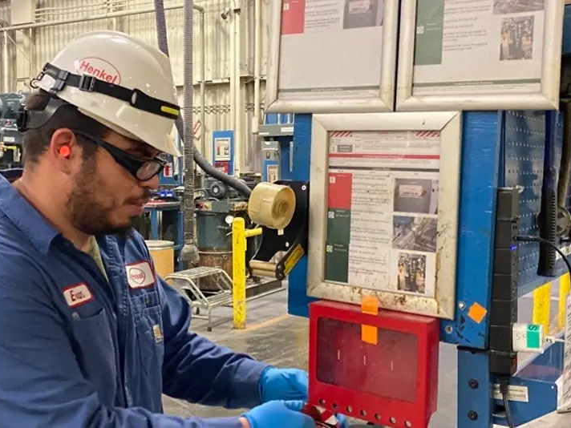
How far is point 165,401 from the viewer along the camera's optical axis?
4.35m

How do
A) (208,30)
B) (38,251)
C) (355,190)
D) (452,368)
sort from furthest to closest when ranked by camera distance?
(208,30), (452,368), (355,190), (38,251)

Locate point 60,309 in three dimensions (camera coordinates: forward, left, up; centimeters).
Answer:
(138, 42, -18)

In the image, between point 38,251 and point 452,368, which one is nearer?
point 38,251

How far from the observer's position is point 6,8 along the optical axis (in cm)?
1240

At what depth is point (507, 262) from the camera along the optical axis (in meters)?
1.57

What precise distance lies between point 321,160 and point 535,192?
51 centimetres

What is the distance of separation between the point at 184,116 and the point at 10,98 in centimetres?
540

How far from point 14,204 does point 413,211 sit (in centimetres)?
83

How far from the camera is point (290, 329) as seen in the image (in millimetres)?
5939

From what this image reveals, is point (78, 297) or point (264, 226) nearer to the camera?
point (78, 297)

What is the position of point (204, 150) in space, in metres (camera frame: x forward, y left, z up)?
(10.60, 1.16, 0.91)

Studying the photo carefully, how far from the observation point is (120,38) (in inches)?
59.3

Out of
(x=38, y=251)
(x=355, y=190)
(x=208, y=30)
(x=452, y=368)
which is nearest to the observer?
(x=38, y=251)

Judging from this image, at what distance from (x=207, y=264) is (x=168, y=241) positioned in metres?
0.46

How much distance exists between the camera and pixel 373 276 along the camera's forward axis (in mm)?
1705

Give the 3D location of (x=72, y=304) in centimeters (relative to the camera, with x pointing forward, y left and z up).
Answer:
(140, 41, -17)

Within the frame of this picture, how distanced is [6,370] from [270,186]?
725 mm

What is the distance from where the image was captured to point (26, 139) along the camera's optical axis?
1469mm

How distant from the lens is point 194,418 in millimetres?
1478

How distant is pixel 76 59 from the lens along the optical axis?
57.7 inches

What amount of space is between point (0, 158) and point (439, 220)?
6.91 m

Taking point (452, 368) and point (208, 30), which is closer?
point (452, 368)
